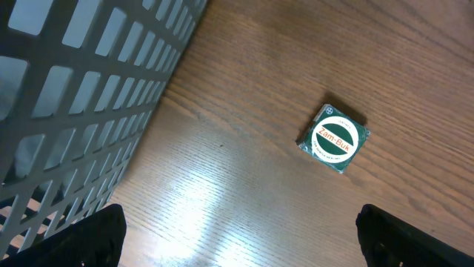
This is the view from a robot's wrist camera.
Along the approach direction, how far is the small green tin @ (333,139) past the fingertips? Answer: 184 millimeters.
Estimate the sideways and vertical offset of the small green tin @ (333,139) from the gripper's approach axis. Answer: Right: 114 millimeters / down: 60 millimeters.
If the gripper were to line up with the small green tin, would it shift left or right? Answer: Right.
